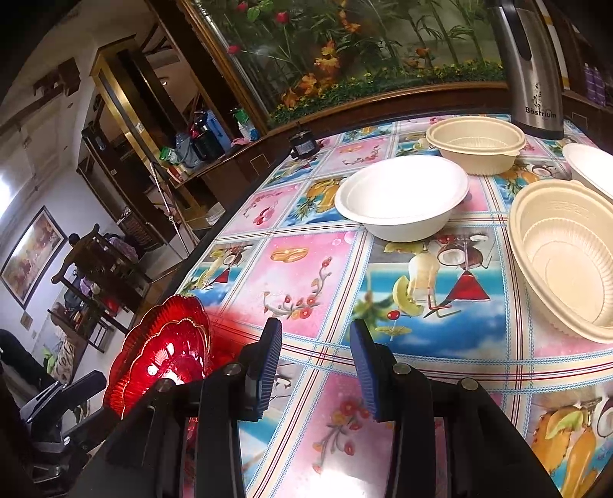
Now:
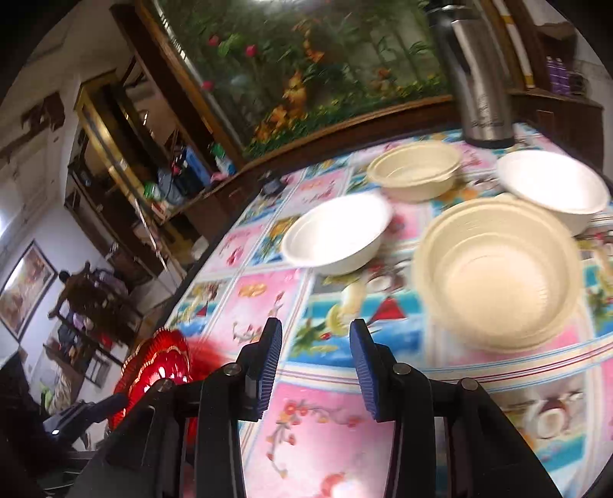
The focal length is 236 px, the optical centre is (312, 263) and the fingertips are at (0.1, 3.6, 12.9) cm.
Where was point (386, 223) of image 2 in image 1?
[463, 187]
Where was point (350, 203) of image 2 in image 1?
[415, 162]
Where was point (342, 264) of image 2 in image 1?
[412, 228]
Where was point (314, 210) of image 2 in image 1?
[369, 168]
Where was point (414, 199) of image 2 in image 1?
[474, 171]
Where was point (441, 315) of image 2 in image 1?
[538, 296]
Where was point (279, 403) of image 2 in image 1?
[333, 400]
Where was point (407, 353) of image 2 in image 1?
[492, 339]
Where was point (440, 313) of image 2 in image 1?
[537, 295]
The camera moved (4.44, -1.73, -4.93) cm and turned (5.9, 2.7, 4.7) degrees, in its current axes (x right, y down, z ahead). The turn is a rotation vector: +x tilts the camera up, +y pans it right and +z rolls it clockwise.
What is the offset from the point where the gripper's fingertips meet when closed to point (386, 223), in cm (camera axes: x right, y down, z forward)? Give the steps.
Match in image 1: (463, 187)
Lens distortion: too large to triangulate
Depth by eye ≈ 21.8 cm
Right of the camera ≈ 7.1 cm
Down from the camera ≈ -3.9 cm
From the fingertips = (right, down, depth) − fingertips = (7.1, -3.9, 21.8) − (0.1, 3.6, 12.9) = (7.0, -7.5, 8.9) cm
Between the fingers? no
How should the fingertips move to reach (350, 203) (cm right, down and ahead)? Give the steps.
Match in image 1: (415, 162)
Lens distortion: too large to triangulate
Depth by eye ≈ 29.4 cm
Right of the camera ≈ 4.8 cm
Down from the camera ≈ -7.8 cm
From the fingertips = (right, down, depth) − fingertips = (4.8, -7.8, 29.4) − (0.1, 3.6, 12.9) = (4.7, -11.4, 16.5) cm
Between the fingers? no
